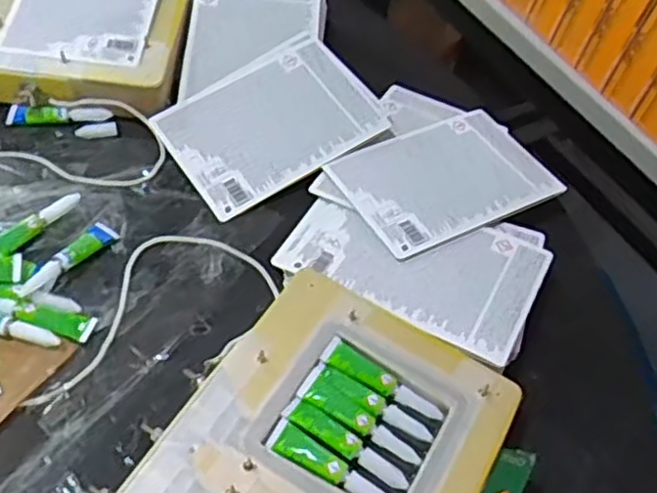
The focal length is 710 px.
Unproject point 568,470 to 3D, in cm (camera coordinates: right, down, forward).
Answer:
(15.7, 14.6, 46.1)

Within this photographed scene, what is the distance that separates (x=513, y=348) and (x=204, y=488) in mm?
220

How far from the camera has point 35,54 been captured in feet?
1.88

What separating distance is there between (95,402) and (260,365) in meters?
0.11

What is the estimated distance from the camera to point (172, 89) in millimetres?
601

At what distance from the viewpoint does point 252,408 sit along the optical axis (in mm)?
419

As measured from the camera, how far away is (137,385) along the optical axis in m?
0.46

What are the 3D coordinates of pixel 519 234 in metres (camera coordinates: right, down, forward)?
(0.146, -0.009, 0.539)

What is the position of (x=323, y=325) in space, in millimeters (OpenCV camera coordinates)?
(-3, 51, 457)

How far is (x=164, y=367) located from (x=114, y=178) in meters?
0.17

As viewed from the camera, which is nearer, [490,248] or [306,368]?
[306,368]

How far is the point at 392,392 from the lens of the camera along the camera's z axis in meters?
0.44

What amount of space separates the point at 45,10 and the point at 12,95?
0.09 m

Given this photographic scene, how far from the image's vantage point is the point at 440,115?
632mm

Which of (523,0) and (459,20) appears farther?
(459,20)

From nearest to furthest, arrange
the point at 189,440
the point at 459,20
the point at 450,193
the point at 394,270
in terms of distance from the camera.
the point at 189,440
the point at 394,270
the point at 450,193
the point at 459,20

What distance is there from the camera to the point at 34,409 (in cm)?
43.9

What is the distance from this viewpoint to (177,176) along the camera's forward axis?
56.3 centimetres

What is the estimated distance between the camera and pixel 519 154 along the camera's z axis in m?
0.59

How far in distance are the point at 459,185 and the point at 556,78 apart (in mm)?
220

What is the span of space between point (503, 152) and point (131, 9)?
34.3cm

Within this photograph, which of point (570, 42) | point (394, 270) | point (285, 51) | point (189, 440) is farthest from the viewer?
point (570, 42)

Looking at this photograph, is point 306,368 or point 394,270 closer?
point 306,368
